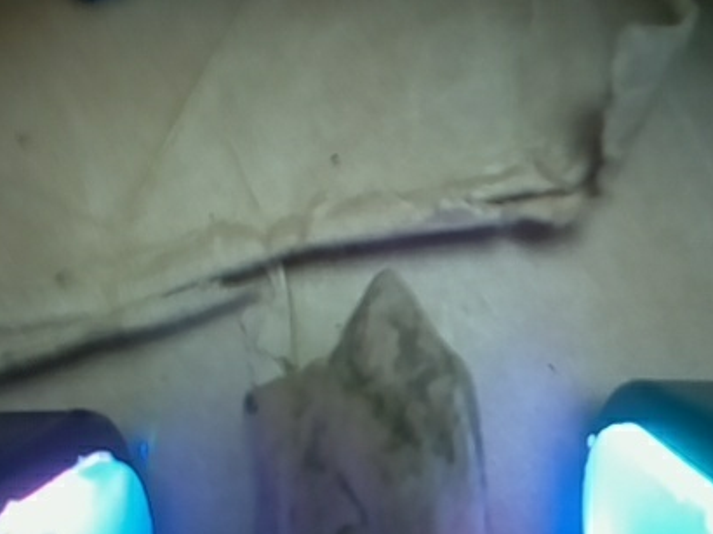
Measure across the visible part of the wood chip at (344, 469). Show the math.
True size: about 2.4 cm
Edge pixels: (255, 476), (484, 458)
Size in pixels = sqrt((484 - 255)^2 + (476 - 458)^2) = 230 px
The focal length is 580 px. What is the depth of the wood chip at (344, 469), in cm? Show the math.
Distance from the camera = focal length * true size / size in pixels = 580 * 2.4 / 230 = 6.1 cm
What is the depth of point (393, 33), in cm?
7.2
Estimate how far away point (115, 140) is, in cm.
7.1
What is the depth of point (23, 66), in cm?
7.5
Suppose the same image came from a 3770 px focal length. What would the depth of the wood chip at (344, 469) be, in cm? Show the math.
Distance from the camera = focal length * true size / size in pixels = 3770 * 2.4 / 230 = 39.3 cm
